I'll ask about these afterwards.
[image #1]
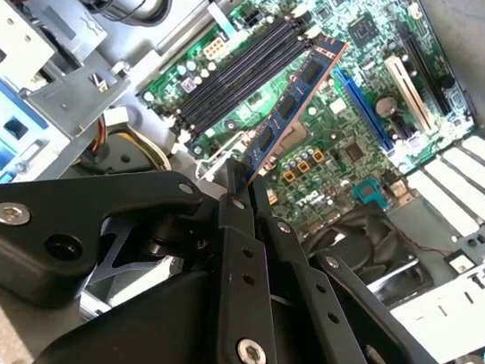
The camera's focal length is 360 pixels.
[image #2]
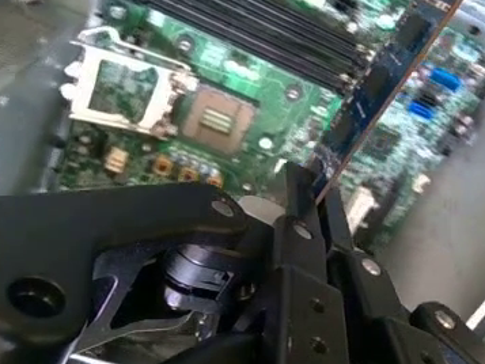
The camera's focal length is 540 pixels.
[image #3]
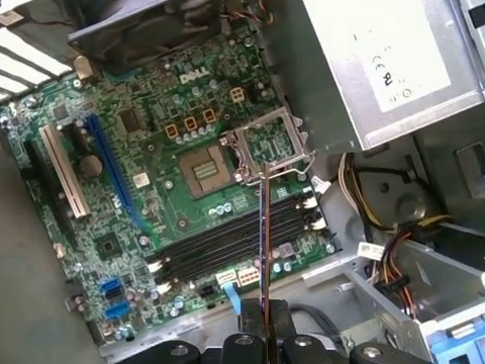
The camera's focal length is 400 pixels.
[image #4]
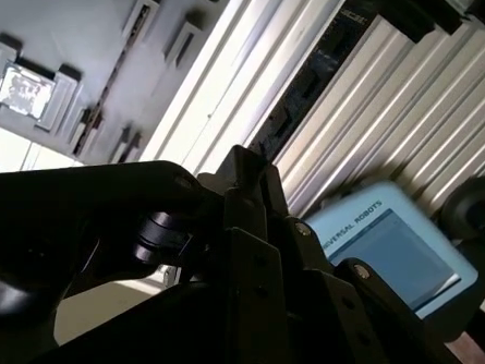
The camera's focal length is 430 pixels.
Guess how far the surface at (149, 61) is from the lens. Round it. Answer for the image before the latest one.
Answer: 0.31 meters.
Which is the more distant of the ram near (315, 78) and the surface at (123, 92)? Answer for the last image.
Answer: The surface at (123, 92).
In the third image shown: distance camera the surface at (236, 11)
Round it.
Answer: 0.33 meters.
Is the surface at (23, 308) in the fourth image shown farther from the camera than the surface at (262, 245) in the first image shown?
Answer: No.
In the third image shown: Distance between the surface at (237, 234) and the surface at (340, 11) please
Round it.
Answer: 0.21 meters.
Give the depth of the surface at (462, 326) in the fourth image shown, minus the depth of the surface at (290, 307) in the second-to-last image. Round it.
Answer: 0.35 meters.
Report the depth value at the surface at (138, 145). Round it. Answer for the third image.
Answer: 0.36 meters.
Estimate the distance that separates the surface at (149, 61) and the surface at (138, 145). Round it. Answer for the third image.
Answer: 0.08 meters.
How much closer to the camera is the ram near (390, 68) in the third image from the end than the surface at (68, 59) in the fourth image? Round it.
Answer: 0.19 meters.
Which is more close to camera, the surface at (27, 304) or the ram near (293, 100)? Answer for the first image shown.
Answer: The surface at (27, 304).
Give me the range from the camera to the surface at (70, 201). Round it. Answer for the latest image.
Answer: 0.08 meters.
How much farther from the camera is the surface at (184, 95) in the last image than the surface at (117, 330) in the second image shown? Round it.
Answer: 0.27 meters.
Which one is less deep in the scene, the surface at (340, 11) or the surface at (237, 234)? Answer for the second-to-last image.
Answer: The surface at (340, 11).
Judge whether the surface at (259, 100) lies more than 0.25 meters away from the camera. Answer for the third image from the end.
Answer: Yes.
